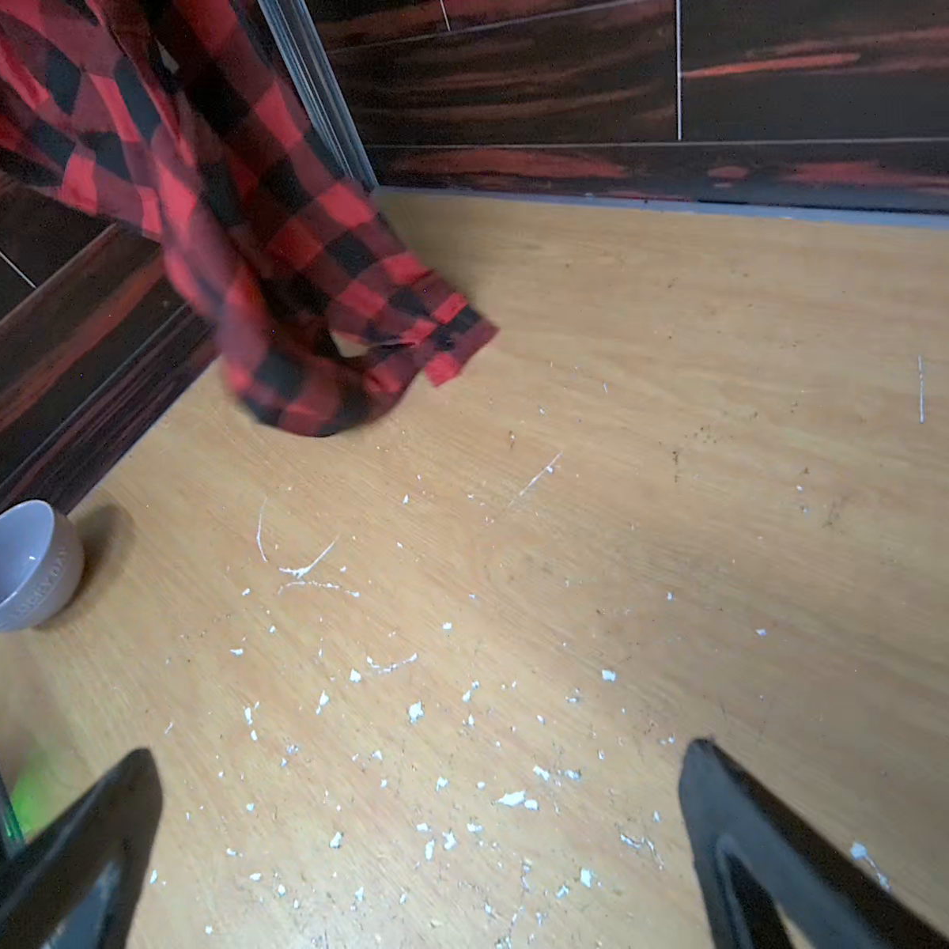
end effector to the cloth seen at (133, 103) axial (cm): 30.6
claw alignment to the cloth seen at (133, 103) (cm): left by 15.6, then up by 12.5
